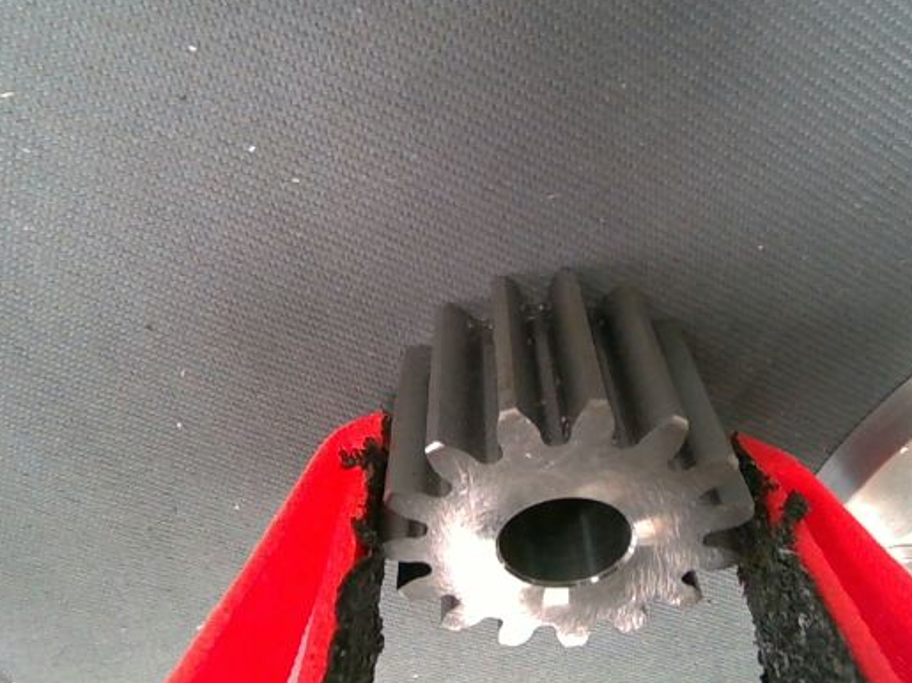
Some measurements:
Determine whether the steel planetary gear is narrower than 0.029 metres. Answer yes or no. no
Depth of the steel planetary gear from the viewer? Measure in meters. 0.073 metres
